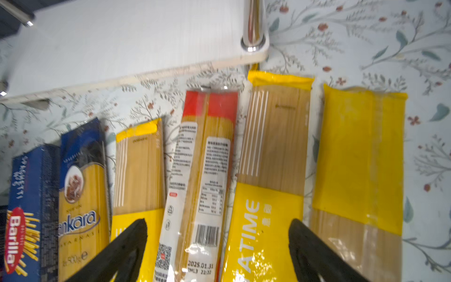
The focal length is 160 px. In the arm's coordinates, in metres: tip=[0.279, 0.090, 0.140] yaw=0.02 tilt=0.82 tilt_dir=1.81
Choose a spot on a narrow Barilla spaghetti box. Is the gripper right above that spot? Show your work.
Narrow Barilla spaghetti box: at (30, 256)
Where the gripper would land: (235, 210)
Gap right in the image ≈ -0.292 m
Gap up in the image ≈ -0.061 m
Image right, in the arm's axes = (cos(yaw), sin(yaw)) = (cos(0.02), sin(0.02)) = (1.000, 0.020)
Image up, in the arm's axes = (-sin(yaw), cos(yaw)) = (-0.020, 1.000)
Move = gap right × image right + gap up × image up = -0.292 × (1.000, 0.020) + (-0.061) × (-0.020, 1.000) = (-0.291, -0.067) m
Target = tip + move = (0.279, 0.090) + (-0.291, -0.067) = (-0.012, 0.023) m
Length of the move = √((-0.291)² + (-0.067)²) = 0.299 m
Lined up (within 0.02 m)? 0.299 ≥ 0.02, so no
